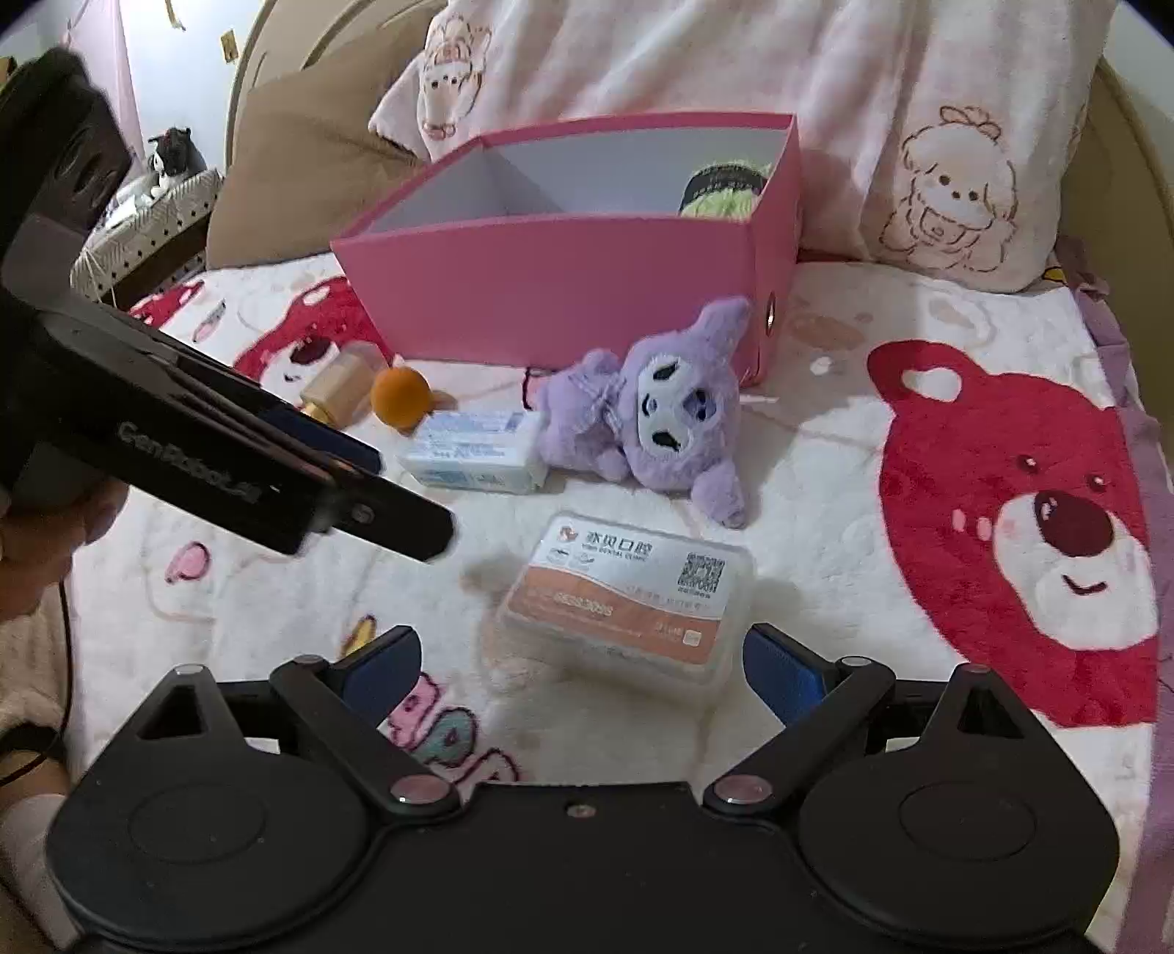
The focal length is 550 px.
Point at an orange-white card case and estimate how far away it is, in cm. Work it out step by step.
Position in the image: (630, 605)
Edge pixels: (607, 674), (654, 530)
Apparent size = √((654 − 607)² + (674 − 530)²) = 151 px
Real size ≈ 5.9 cm
Depth = focal length × real size ÷ apparent size = 550 × 5.9 ÷ 151 = 21.5 cm
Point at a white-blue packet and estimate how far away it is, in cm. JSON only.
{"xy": [478, 452], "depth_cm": 28.4}
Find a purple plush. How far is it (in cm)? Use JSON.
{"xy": [660, 400], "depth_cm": 24.5}
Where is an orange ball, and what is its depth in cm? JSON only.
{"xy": [400, 396], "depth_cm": 32.4}
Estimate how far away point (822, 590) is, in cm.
21.1
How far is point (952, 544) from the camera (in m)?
0.203
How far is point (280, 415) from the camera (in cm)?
17.7
